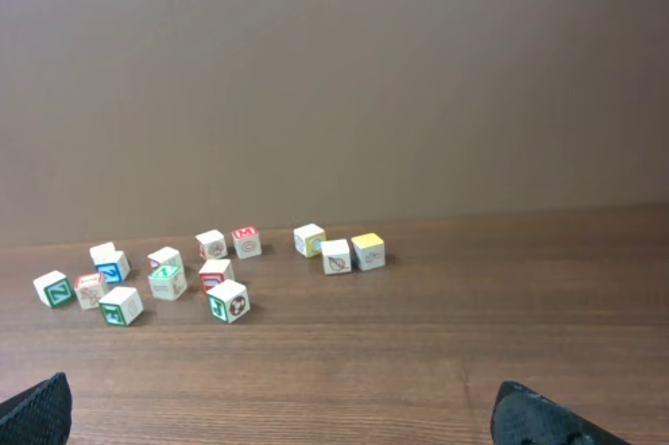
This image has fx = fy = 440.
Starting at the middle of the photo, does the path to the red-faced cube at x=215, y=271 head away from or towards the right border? Away from
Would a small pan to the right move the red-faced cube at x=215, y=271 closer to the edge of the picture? Yes
